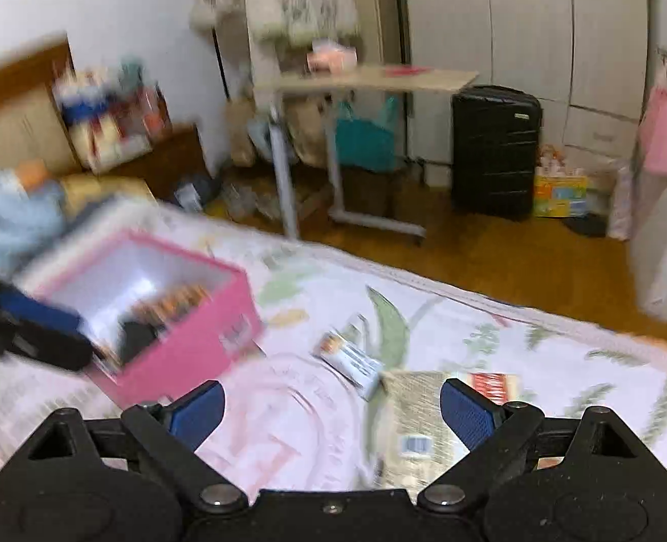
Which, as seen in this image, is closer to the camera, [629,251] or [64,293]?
[64,293]

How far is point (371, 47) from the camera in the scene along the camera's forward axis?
1.557m

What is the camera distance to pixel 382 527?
4.6 cm

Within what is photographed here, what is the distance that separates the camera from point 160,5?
1.341 m

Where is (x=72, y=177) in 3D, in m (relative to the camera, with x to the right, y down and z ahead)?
(-0.966, -0.369, 1.144)

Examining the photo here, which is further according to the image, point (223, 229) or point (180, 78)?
point (180, 78)

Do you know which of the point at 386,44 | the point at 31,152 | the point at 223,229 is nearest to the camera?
the point at 223,229

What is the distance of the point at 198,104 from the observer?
173.8cm

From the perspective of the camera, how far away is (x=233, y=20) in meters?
1.662

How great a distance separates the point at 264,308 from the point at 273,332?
5.3 cm

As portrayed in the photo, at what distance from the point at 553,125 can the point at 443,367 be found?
1483mm

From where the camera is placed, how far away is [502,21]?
3.955 ft

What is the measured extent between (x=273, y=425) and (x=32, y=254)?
0.894 metres

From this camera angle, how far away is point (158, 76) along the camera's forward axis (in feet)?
4.887

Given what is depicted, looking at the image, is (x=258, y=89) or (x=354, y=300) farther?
(x=258, y=89)

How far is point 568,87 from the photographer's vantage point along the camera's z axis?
1.249m

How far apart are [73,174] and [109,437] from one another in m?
1.475

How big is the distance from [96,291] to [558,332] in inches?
27.56

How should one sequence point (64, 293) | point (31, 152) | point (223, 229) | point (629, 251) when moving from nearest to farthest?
point (64, 293)
point (223, 229)
point (31, 152)
point (629, 251)

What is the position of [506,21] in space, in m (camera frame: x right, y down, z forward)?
(0.707, -1.047, 1.197)

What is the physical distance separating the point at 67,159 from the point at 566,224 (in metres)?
2.046

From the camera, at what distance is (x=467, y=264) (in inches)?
51.39

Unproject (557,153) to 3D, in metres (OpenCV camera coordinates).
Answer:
(0.997, -0.547, 1.435)
